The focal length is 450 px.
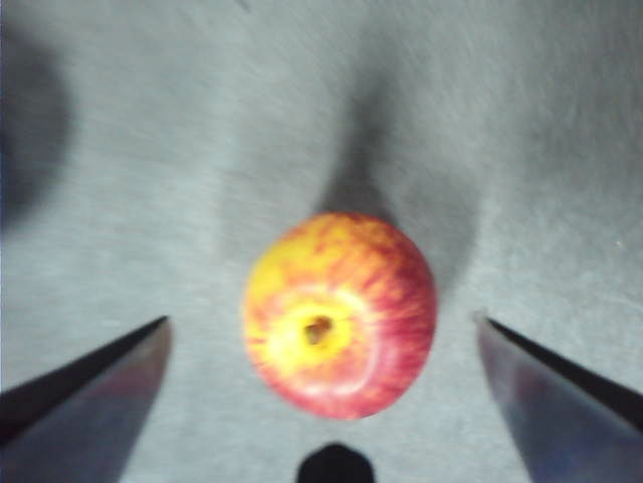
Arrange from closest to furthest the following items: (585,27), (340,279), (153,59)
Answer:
(340,279)
(585,27)
(153,59)

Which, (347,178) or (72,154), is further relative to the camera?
(72,154)

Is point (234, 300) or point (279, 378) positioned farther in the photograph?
point (234, 300)

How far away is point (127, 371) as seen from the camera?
0.10 m

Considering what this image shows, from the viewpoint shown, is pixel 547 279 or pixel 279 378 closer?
pixel 279 378

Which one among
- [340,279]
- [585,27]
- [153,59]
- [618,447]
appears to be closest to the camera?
[618,447]

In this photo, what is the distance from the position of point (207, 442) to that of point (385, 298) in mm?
156

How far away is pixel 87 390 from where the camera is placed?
8.9cm

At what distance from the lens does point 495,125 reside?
0.20 m

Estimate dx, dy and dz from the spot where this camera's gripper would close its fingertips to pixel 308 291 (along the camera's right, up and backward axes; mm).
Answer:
(-7, 9, -12)

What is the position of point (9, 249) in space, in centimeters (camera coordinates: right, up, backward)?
(-17.4, -0.5, -24.7)

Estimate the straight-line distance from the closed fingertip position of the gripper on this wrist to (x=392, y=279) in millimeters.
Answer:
28

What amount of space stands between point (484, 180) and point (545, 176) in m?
0.03

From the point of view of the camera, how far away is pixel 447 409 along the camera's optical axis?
216mm

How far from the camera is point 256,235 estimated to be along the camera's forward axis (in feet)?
0.72

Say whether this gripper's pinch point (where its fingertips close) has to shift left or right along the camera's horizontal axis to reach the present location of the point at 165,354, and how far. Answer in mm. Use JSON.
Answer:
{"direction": "left", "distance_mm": 44}

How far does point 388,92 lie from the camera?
0.20 meters

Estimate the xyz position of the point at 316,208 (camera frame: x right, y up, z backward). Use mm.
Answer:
(-6, 15, -214)

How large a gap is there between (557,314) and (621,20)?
12.5 cm

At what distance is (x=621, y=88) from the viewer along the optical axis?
18.6 centimetres

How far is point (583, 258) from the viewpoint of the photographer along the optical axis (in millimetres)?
197

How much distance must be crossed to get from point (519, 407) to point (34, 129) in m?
0.25

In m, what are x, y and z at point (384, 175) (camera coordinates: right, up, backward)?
(0.025, 0.029, -0.207)

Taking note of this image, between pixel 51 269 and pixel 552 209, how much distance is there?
25.1 cm

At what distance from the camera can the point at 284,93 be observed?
21.0 centimetres

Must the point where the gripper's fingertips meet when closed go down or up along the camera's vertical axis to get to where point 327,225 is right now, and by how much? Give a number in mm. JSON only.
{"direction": "up", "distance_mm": 31}

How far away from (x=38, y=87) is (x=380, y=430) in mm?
244
